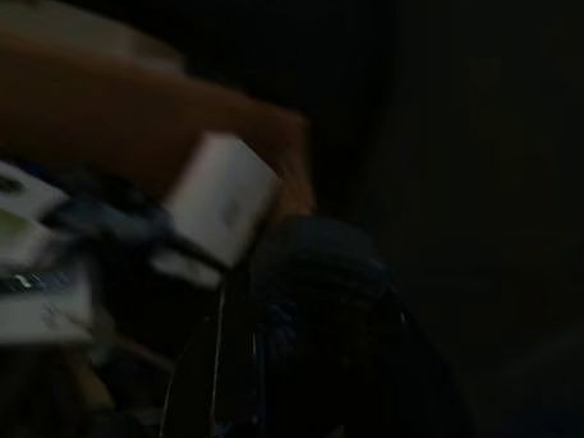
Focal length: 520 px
The estimated depth of point <294, 347> from the camera is 7.9 centimetres.
In the depth comparison of point <242, 215> and point <349, 257>, the closer one is point <349, 257>.
Of point <226, 123> and point <3, 247>, the one nearer the lens is point <3, 247>.
The camera is separated from point <55, 227> by 37.3 centimetres.
The segment joining point <242, 215> and point <235, 176> has a length of 3.4 centimetres.
The z-distance from the camera to point <235, 176> is 43.8 centimetres.
Straight-line distance, point <55, 227> to point <226, 123>: 17.2 centimetres.
